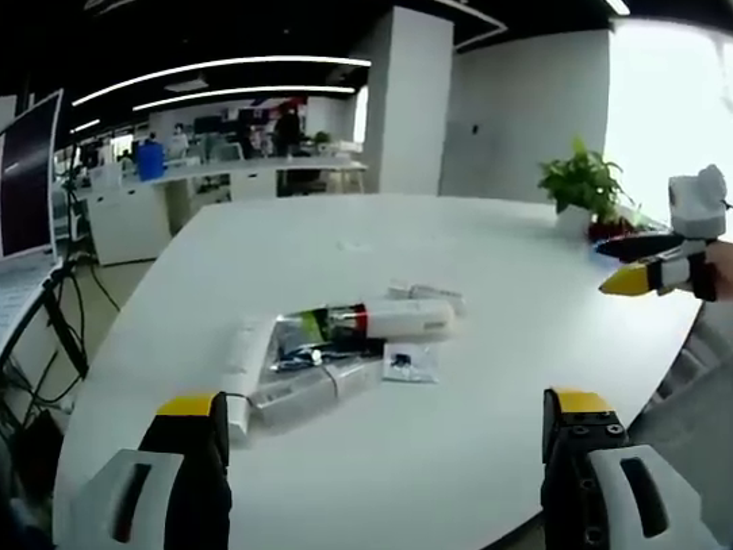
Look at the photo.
### Where along the depth axis is the spot at (448, 68), counting from the camera? Answer in a sentence.
It's roughly 230.9 centimeters from the lens.

### Verify: the spot at (348, 293) has smaller depth from the camera than the spot at (386, 369). Return a boolean.
false

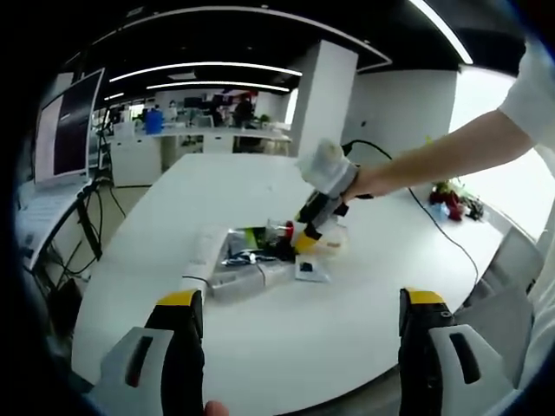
### Where along the depth axis is the spot at (273, 261), counting from the camera? Answer in a sentence.
It's roughly 32.4 centimeters from the lens.

### Verify: the spot at (223, 83) has smaller depth from the camera than the spot at (267, 323). Return a boolean.
false

